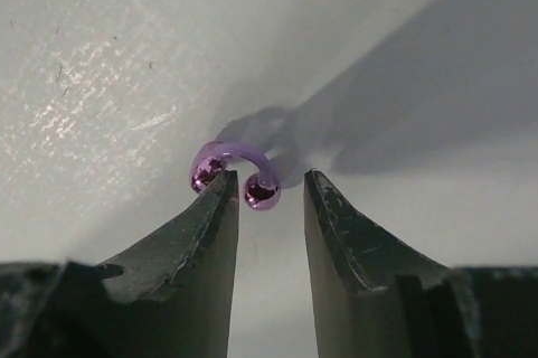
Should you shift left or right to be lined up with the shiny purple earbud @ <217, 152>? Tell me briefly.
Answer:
Horizontally, the shiny purple earbud @ <217, 152> is offset from the gripper to the left.
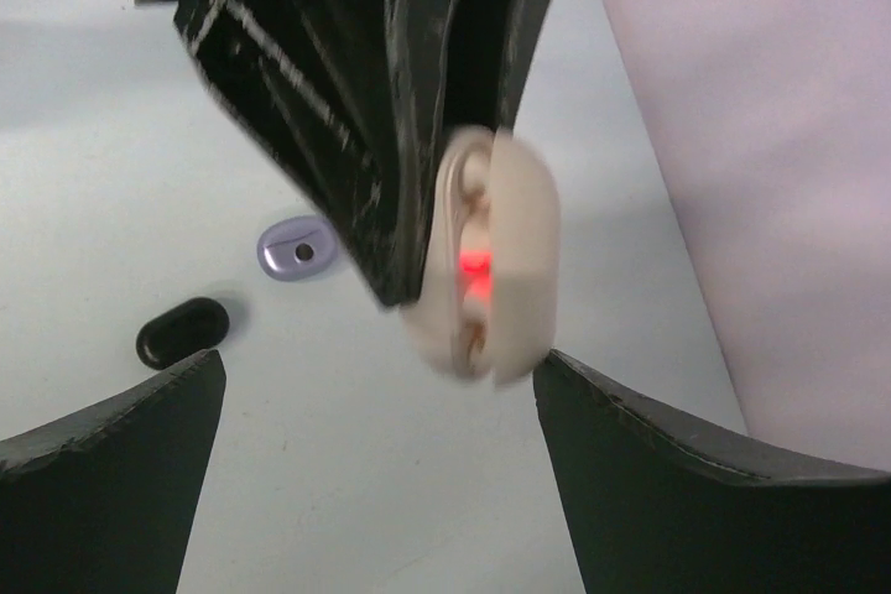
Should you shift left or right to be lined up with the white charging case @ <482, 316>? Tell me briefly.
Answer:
Horizontally, the white charging case @ <482, 316> is offset from the gripper to the right.
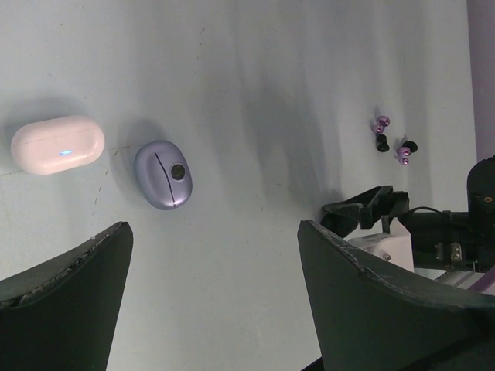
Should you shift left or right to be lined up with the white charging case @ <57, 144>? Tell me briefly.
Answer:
Horizontally, the white charging case @ <57, 144> is offset from the gripper to the left.
